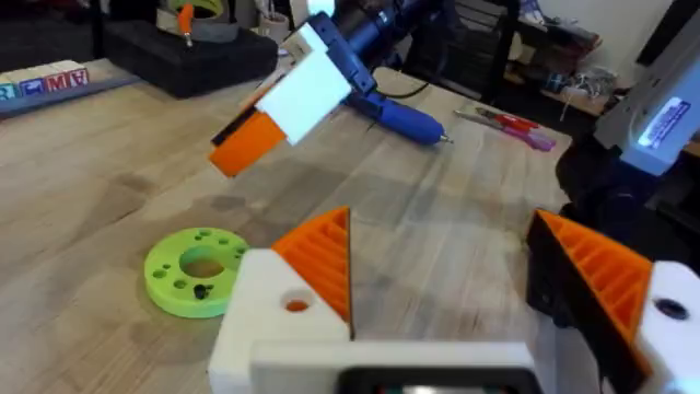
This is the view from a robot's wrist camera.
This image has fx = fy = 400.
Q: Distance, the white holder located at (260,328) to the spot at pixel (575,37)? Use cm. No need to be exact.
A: 216
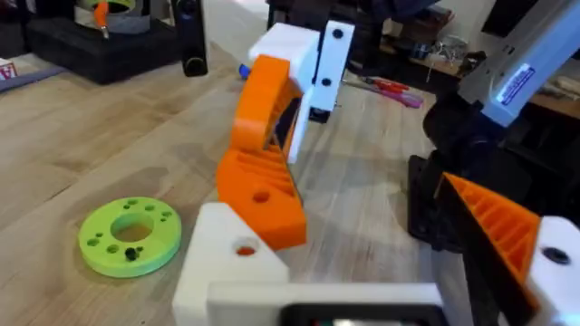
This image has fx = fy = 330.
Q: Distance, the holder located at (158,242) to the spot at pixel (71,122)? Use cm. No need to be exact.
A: 27
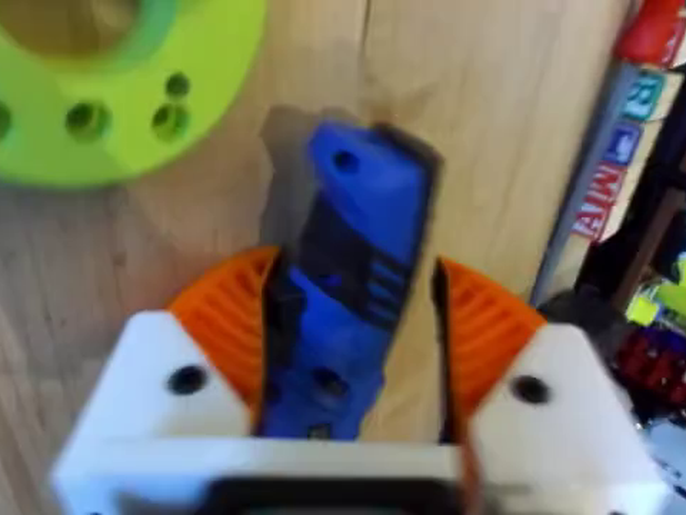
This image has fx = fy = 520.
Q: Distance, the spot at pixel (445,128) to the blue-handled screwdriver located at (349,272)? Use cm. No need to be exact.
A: 10
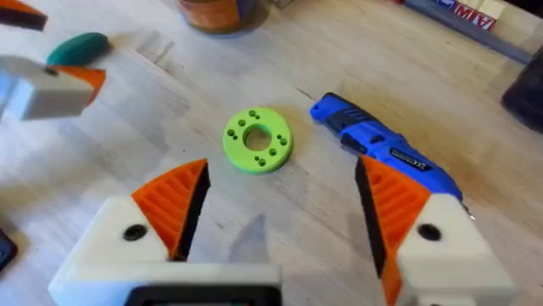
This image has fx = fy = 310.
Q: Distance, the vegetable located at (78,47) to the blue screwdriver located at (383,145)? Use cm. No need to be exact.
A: 44
